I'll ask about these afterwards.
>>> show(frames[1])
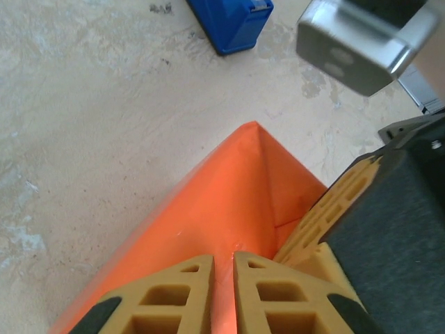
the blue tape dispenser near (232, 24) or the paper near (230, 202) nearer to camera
The paper.
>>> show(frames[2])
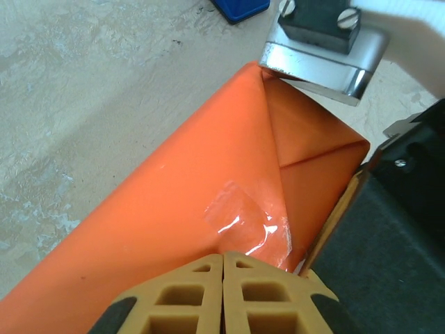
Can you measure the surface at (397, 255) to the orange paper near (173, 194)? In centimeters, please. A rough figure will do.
7 cm.
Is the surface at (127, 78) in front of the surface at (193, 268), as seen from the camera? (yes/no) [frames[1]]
No.
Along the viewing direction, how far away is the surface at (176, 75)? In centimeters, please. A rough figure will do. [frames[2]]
29 cm.
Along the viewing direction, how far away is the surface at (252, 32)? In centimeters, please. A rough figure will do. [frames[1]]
32 cm.
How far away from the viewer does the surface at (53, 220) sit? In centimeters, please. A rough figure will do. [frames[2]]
23 cm.
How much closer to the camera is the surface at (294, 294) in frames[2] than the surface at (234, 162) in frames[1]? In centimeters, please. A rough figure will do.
6 cm.
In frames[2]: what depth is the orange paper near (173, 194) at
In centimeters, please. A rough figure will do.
9 cm.
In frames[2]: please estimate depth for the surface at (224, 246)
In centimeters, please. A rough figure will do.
9 cm.
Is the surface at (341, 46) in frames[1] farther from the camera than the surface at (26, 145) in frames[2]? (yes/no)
No.
